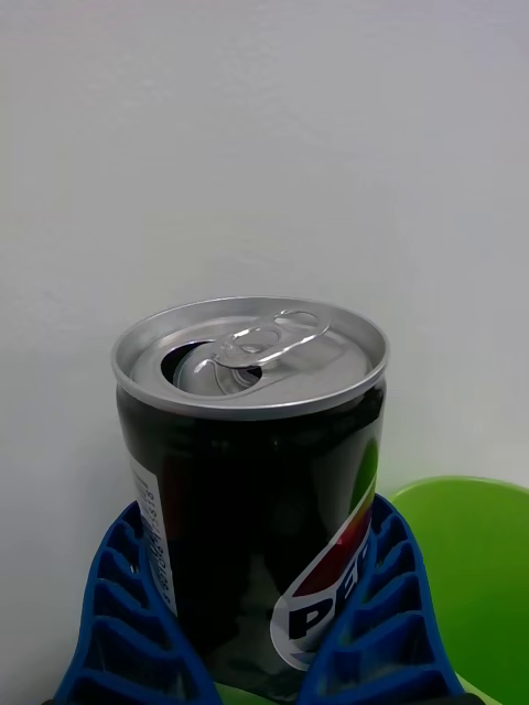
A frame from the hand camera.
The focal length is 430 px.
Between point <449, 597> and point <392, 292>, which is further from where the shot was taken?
Point <449, 597>.

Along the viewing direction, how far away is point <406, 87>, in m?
0.197 metres.

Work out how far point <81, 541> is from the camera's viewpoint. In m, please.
0.183 metres.

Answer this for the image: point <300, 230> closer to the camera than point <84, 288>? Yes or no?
No.

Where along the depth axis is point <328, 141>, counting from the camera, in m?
0.184 metres.

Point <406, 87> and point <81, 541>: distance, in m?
0.248 metres.

